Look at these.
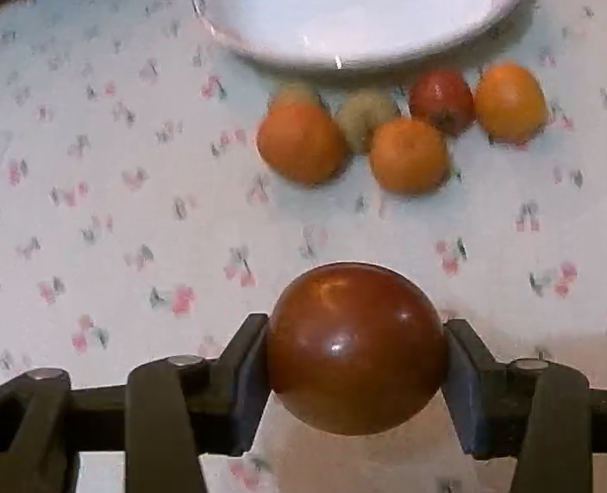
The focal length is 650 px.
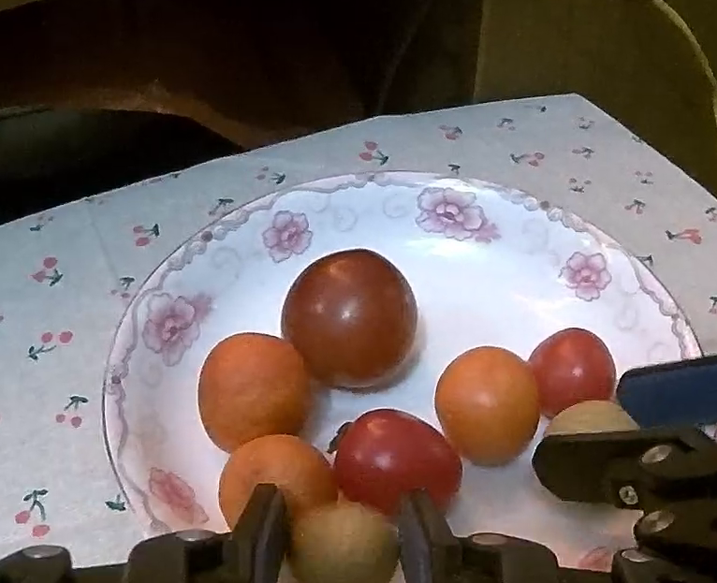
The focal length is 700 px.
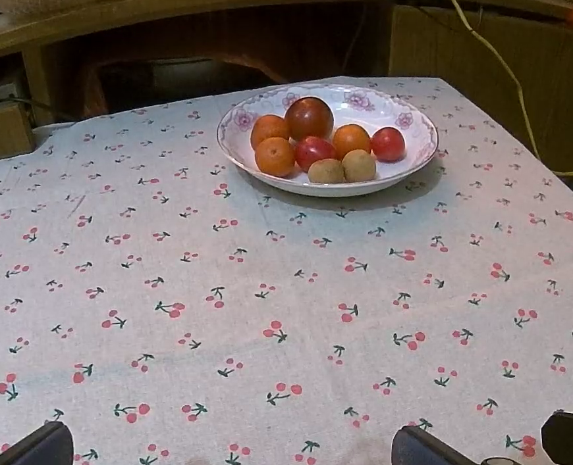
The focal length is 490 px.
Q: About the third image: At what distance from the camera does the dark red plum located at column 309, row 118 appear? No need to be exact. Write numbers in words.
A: forty centimetres
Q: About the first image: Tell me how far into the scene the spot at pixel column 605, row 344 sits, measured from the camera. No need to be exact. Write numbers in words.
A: twenty centimetres
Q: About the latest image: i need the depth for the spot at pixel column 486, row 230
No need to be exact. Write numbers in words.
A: thirty-four centimetres
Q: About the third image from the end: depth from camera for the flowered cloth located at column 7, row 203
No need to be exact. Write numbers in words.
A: twenty-nine centimetres
